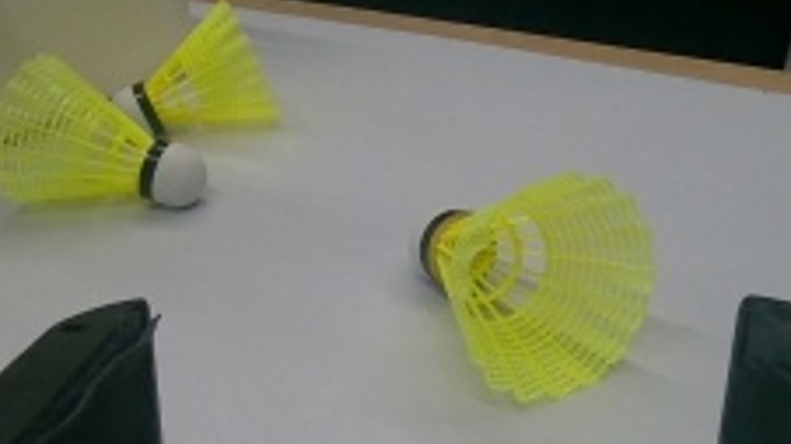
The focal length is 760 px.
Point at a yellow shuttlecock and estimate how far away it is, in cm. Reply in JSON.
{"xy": [540, 267], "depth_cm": 25.8}
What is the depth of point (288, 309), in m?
0.260
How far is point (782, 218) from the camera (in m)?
0.297
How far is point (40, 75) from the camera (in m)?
0.309
